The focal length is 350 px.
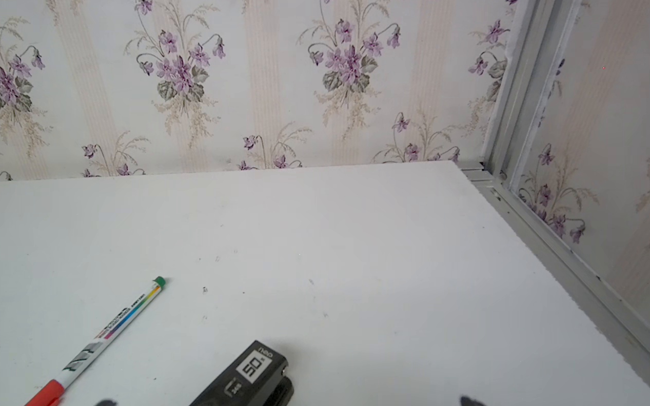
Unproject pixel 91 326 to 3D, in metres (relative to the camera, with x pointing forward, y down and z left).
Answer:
(0.246, 0.091, 0.185)

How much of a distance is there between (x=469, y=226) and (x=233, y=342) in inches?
10.41

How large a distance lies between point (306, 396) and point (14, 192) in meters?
0.482

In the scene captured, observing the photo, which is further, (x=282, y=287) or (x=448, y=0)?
(x=448, y=0)

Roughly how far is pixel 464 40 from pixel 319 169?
0.241m

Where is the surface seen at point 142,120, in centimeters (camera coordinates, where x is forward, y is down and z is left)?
(47.1, -11.1, 26.2)

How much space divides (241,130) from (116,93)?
0.177 metres

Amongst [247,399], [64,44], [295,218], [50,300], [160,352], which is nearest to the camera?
[247,399]

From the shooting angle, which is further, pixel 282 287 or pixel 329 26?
pixel 329 26

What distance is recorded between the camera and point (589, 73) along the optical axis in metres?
0.388

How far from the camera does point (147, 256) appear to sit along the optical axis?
12.54 inches

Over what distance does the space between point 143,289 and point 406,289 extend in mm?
224

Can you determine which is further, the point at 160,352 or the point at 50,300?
the point at 50,300

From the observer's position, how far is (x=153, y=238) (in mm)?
342

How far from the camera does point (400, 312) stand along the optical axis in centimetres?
27.2

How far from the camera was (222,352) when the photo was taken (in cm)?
23.4

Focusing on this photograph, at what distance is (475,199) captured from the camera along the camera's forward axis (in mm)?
430

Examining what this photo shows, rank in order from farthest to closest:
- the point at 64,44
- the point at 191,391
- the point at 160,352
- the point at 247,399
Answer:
1. the point at 64,44
2. the point at 160,352
3. the point at 191,391
4. the point at 247,399

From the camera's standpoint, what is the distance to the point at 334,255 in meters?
0.328

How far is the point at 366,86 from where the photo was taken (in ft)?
1.621

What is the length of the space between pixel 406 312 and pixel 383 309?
0.017 metres

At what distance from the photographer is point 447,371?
23.3 centimetres

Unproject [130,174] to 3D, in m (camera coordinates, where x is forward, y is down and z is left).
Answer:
(0.494, -0.041, 0.298)
